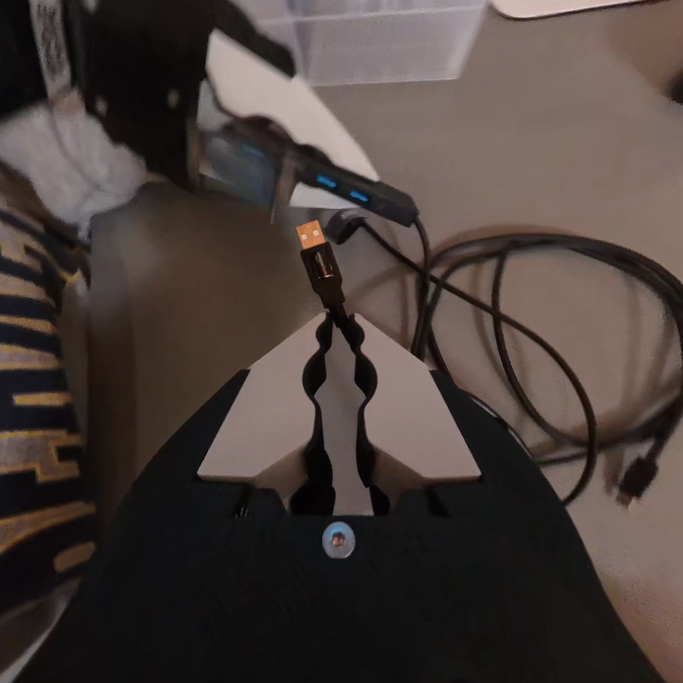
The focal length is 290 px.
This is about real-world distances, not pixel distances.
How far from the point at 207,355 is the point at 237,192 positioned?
4.68 inches

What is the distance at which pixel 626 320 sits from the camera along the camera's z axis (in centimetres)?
19.9

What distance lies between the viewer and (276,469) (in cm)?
6.6

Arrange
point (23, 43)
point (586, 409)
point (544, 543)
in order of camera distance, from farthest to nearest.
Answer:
point (586, 409) → point (23, 43) → point (544, 543)

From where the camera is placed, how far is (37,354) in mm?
171

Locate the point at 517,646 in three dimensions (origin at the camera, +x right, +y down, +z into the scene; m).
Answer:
(0.024, 0.042, 0.039)

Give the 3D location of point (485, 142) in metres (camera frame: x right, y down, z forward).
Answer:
(0.119, -0.164, 0.236)

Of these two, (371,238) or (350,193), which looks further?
(371,238)

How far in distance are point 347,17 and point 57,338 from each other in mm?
302

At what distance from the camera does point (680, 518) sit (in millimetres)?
173

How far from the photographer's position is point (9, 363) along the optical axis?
15.6 centimetres

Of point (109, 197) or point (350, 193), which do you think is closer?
point (350, 193)

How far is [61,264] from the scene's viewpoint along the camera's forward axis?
0.217m

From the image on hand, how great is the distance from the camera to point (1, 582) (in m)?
0.138

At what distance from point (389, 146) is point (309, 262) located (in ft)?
0.563

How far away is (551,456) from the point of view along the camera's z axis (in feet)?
0.612

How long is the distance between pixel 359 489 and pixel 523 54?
1.254 ft
